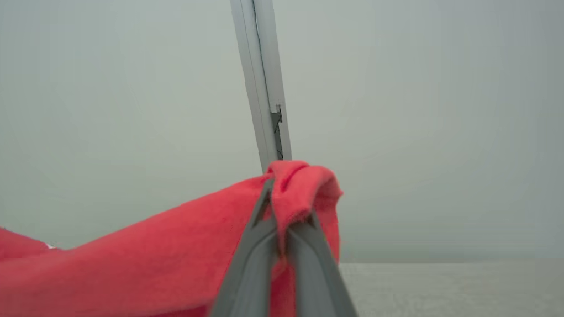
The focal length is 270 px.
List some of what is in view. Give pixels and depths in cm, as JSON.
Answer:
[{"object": "metal strip", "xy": [259, 69], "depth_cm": 50.1}]

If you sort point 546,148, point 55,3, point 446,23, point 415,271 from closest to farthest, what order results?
point 415,271, point 446,23, point 546,148, point 55,3

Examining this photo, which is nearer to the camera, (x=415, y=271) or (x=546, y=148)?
(x=415, y=271)

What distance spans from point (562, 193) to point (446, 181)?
21.9cm

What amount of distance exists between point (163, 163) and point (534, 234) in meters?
0.811

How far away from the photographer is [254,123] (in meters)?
0.542

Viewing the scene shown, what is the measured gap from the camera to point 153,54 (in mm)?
518

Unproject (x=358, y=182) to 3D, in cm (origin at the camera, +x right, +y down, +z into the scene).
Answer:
(15.8, 4.9, 55.4)

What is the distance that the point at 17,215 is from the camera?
0.775m

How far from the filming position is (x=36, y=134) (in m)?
0.640

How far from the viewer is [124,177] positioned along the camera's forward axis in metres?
0.646

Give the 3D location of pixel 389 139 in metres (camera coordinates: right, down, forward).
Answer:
(0.203, -0.036, 0.507)

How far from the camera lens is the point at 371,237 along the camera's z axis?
603 millimetres

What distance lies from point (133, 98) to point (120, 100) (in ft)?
0.108

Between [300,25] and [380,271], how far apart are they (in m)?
0.396

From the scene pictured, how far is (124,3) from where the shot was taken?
492 mm

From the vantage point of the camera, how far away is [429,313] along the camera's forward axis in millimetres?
256

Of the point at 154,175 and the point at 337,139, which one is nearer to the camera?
the point at 337,139
